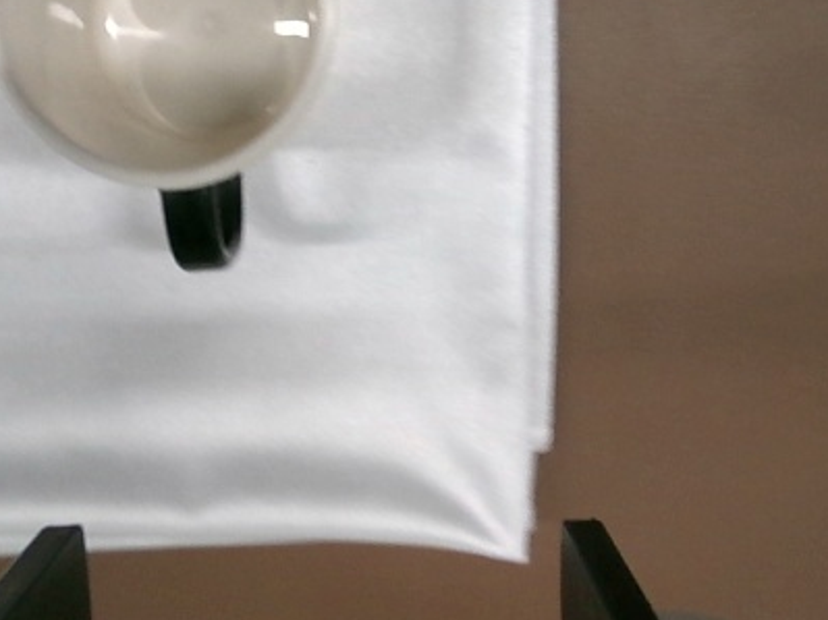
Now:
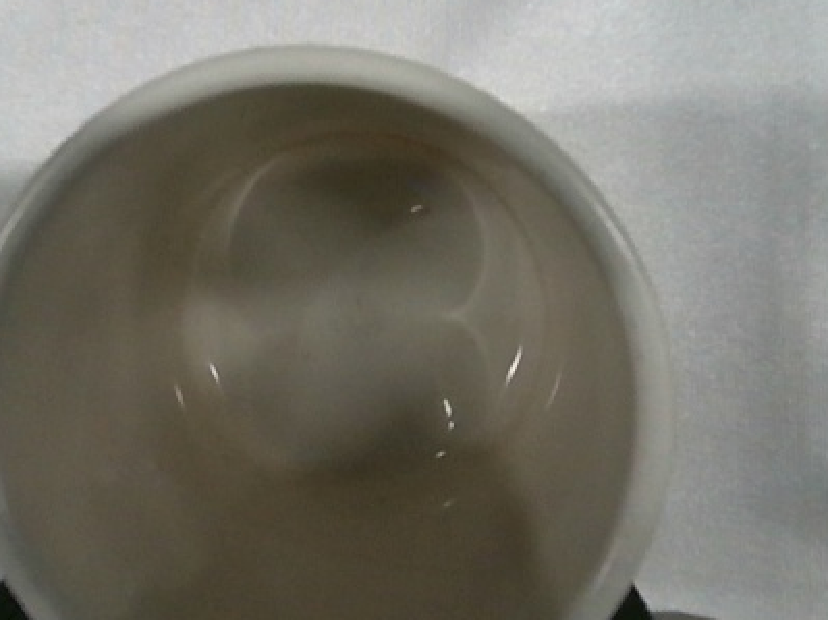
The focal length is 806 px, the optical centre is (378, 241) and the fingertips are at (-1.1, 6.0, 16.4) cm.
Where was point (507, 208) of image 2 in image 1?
out of view
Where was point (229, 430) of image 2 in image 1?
[125, 90]
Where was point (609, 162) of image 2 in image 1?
out of view
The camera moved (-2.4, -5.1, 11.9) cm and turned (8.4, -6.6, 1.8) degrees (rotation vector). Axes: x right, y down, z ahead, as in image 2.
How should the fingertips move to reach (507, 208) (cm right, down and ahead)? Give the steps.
In image 1: out of view, so can't triangulate
Depth by eye ≈ 17.6 cm
Right of the camera = (x - centre x) * depth / focal length = (507 - 378) * 17.6 / 806 = 2.8 cm
Down from the camera = (y - centre y) * depth / focal length = (208 - 241) * 17.6 / 806 = -0.7 cm
From the fingertips = (right, down, depth) - fingertips = (2.8, -0.7, 17.6) - (-1.1, 6.0, 16.4) = (3.9, -6.7, 1.2) cm
Between the fingers? no
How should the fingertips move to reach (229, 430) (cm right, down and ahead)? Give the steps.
In image 1: (125, 90)
Lens distortion: small
With the camera's turn undone = (125, 90) rotated by (-8.4, 6.6, -1.8) degrees = (224, 219)
Parallax in y = 219 - 430 = -211 px
Pixels from centre = 219 - 241 = -22 px
Depth = (focal length * move down - pixels from centre * move ahead) / parallax = (806 * (-5.1) - (-22) * 11.9) / (-211) = (-4110.6 - (-261.8)) / (-211) = -3848.8 / (-211) = 18.2 cm
Right of the camera = (x - centre x) * depth / focal length = (229 - 378) * 18.2 / 806 = -3.4 cm
Down from the camera = (y - centre y) * depth / focal length = (430 - 241) * 18.2 / 806 = 4.3 cm
From the fingertips = (right, down, depth) - fingertips = (-3.4, 4.3, 18.2) - (-1.1, 6.0, 16.4) = (-2.3, -1.7, 1.8) cm
Between the fingers? no
